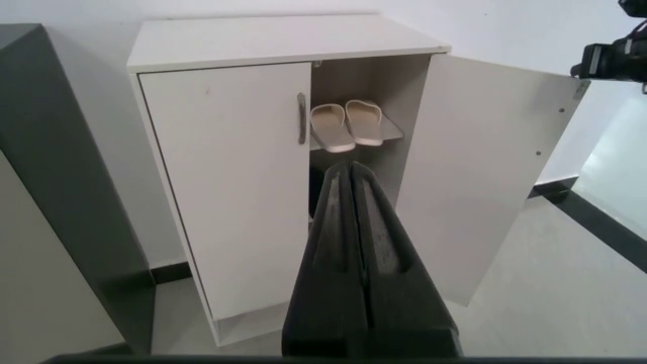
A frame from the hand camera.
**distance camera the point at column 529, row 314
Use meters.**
~1.153 meters

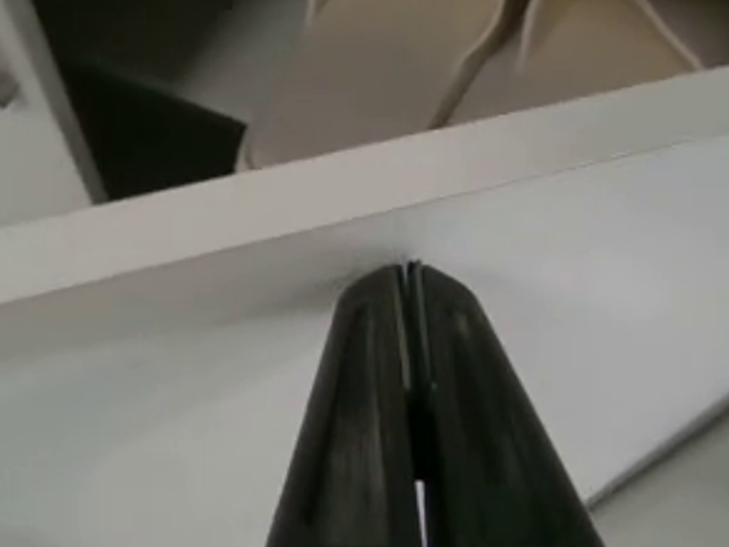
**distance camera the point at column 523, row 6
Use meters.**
~0.426 meters

